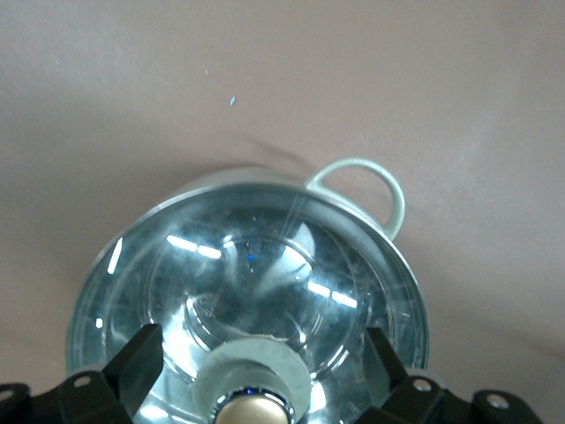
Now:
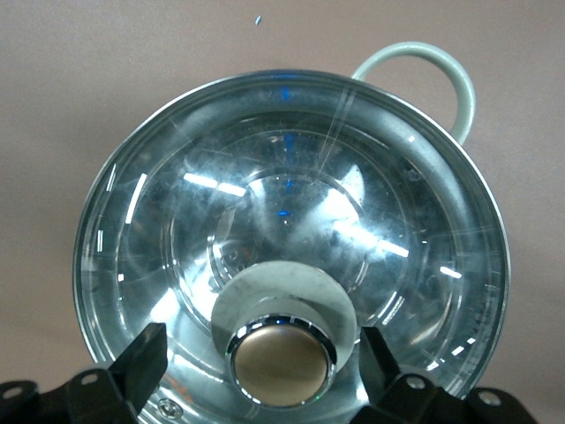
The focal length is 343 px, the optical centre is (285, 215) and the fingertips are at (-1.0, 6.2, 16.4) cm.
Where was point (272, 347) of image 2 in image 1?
[246, 413]
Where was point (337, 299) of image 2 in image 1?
[296, 365]
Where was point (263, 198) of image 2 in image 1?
[234, 259]
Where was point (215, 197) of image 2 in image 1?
[194, 259]
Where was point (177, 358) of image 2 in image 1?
[150, 406]
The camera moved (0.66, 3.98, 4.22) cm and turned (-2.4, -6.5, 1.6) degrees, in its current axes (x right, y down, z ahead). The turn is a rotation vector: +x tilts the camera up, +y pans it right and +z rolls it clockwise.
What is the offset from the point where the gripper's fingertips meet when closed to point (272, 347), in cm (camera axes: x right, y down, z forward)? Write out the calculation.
Same point in image 1: (246, 413)
Lens distortion: small
With the camera's turn undone = (246, 413) rotated by (2.4, 6.5, -1.6) degrees = (291, 394)
Shift in y = 394 - 347 = 47 px
Pixels from centre = 394 - 215 = 179 px
Depth = (focal length × move down - pixels from centre × move ahead) / shift = (343 × 3.98 - 179 × 4.22) / 47 = (1365.14 - 755.38) / 47 = 609.76 / 47 = 13.0 cm
Right of the camera = (x - centre x) × depth / focal length = (272 - 285) × 13.0 / 343 = -0.5 cm
Down from the camera = (y - centre y) × depth / focal length = (347 - 215) × 13.0 / 343 = 5.0 cm
Offset = (right, down, depth) - fingertips = (-0.5, 5.0, 13.0) - (-1.0, 6.2, 16.4) = (0.5, -1.2, -3.4) cm
Would the fingertips close on that exact spot? maybe
